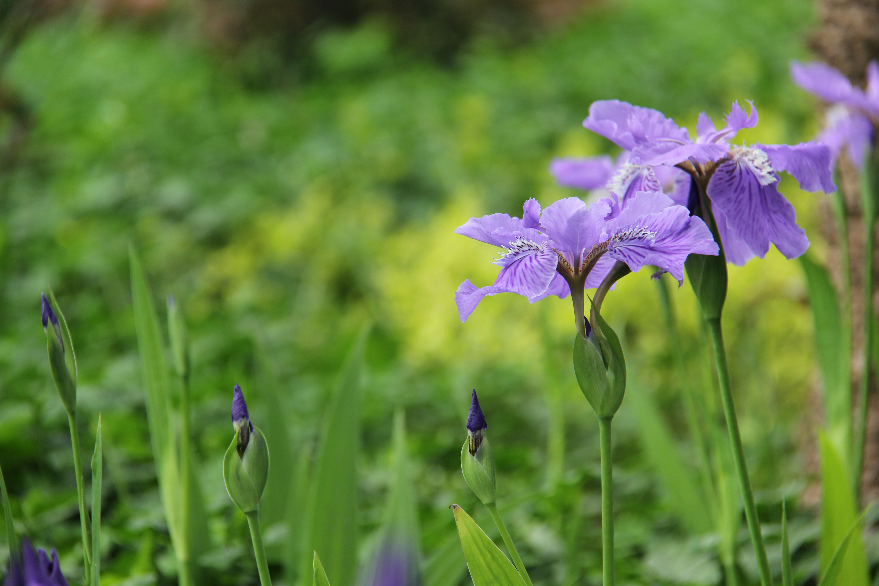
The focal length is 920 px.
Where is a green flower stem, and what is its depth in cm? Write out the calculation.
Position in the image: (868, 361)
Edge pixels: (857, 501), (870, 221)
Size in pixels = sqrt((870 - 857)^2 + (501 - 221)^2) = 280 px
Actual size: about 15.0 cm
Distance from the camera = focal length * actual size / size in pixels = 920 * 15.0 / 280 = 49.3 cm
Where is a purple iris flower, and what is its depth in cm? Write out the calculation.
Position in the image: (581, 244)
Edge pixels: (460, 286), (705, 226)
Size in pixels = sqrt((705 - 460)^2 + (286 - 226)^2) = 252 px
Actual size: about 9.6 cm
Distance from the camera = focal length * actual size / size in pixels = 920 * 9.6 / 252 = 35.0 cm
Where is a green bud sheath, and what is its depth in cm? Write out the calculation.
Position in the image: (600, 368)
Edge pixels: (595, 312), (606, 416)
Size in pixels = sqrt((606 - 595)^2 + (416 - 312)^2) = 105 px
Actual size: about 3.9 cm
Distance from the camera = focal length * actual size / size in pixels = 920 * 3.9 / 105 = 34.2 cm
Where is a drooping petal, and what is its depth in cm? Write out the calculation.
Position in the image: (661, 239)
Edge pixels: (608, 242), (712, 237)
Size in pixels = sqrt((712 - 608)^2 + (242 - 237)^2) = 104 px
Actual size: about 3.9 cm
Distance from the camera = focal length * actual size / size in pixels = 920 * 3.9 / 104 = 34.5 cm
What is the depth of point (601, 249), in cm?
35.2
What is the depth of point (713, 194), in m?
0.371
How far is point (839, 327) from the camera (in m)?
0.504
